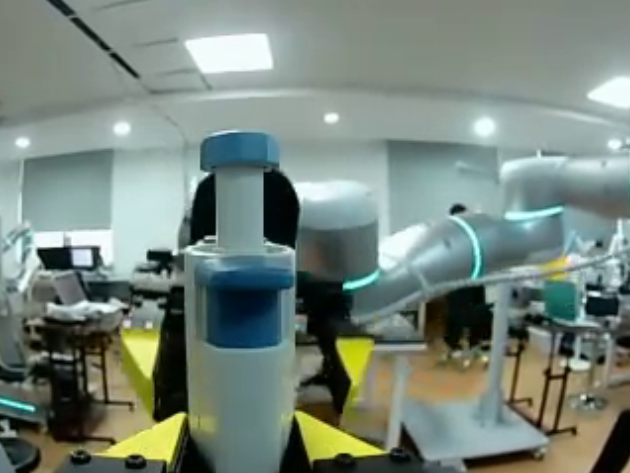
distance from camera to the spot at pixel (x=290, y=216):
0.265 m
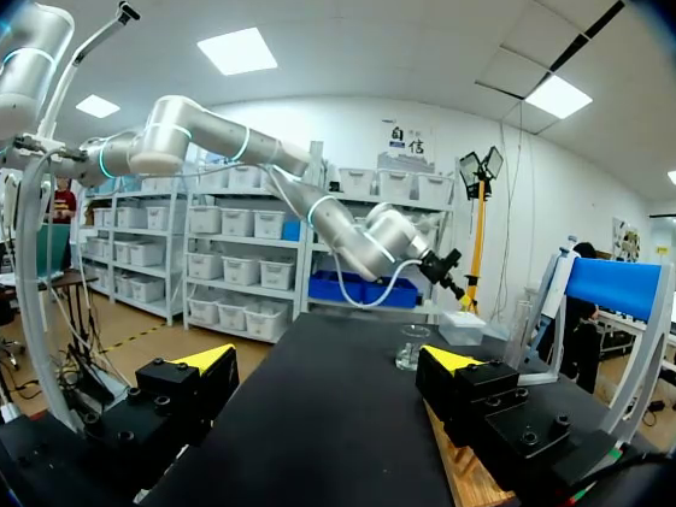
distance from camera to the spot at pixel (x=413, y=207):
2.046 m
